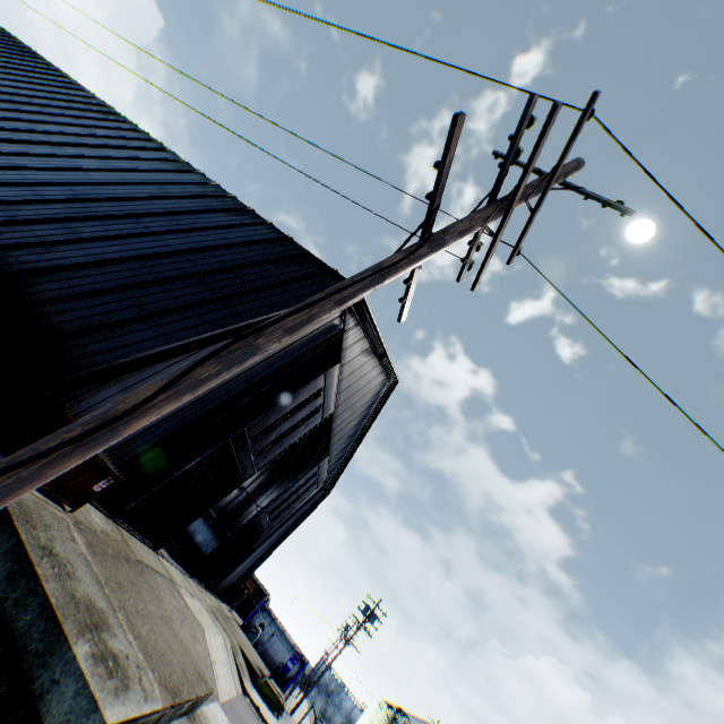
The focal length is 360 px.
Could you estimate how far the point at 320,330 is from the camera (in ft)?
48.5

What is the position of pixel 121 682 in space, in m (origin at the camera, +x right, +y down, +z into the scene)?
(-3.55, 4.74, 5.35)

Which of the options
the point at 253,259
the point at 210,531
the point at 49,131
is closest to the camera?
the point at 253,259

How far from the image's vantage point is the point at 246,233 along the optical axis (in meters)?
15.1

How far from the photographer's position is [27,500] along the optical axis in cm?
659

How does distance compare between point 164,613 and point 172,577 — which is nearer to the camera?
point 164,613

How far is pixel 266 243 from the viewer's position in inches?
587

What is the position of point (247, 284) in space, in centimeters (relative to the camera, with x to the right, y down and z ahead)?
(-391, -264, 1233)

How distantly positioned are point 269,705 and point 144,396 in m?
27.3

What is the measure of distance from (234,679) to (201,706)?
27.7 ft

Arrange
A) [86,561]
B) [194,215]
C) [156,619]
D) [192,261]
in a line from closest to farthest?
[86,561]
[156,619]
[192,261]
[194,215]

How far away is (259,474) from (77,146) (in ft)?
85.7

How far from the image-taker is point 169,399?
2217 millimetres

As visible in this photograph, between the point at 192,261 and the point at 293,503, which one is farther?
the point at 293,503

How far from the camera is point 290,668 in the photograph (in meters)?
33.7

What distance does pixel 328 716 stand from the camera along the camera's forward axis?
66.4 metres

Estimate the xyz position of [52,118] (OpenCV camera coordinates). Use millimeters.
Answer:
(-15812, -12459, 18500)

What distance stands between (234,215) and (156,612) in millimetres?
14615

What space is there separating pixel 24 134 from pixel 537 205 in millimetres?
22222

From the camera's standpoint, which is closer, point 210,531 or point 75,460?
point 75,460

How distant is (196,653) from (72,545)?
7.07 m

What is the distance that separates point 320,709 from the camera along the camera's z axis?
6681 centimetres

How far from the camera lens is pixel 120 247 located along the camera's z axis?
38.9 ft
